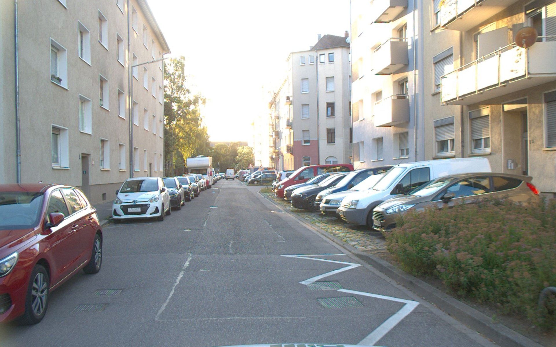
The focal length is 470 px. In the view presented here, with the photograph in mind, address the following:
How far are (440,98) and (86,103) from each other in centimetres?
1643

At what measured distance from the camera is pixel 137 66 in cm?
3380

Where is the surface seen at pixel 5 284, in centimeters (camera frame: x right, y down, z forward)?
(-268, 105, 452)

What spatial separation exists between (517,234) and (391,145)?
21.8 meters

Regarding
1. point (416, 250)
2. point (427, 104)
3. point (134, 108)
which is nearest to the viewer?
point (416, 250)

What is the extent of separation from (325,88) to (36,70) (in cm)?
5146

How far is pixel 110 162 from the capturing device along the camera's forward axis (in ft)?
83.6

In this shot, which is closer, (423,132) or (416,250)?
(416,250)

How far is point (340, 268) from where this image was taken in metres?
8.07

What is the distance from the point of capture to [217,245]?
1071cm

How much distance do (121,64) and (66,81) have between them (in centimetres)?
983

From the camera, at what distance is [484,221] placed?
6883 mm

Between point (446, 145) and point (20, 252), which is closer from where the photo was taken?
point (20, 252)

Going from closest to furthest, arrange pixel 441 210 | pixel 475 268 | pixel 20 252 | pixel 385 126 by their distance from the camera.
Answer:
pixel 20 252 → pixel 475 268 → pixel 441 210 → pixel 385 126

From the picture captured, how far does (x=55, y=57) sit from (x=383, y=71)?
642 inches

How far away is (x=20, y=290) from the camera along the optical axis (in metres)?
4.62

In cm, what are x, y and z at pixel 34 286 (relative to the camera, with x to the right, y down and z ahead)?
(-263, 118, 496)

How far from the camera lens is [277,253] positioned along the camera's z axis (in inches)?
380

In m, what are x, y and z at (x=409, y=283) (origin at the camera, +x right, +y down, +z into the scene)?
(1.86, 1.58, 6.87)

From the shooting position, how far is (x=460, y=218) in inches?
334

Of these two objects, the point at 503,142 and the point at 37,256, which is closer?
the point at 37,256

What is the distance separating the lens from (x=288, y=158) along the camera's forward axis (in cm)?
7405

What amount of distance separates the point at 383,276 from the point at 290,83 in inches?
2495
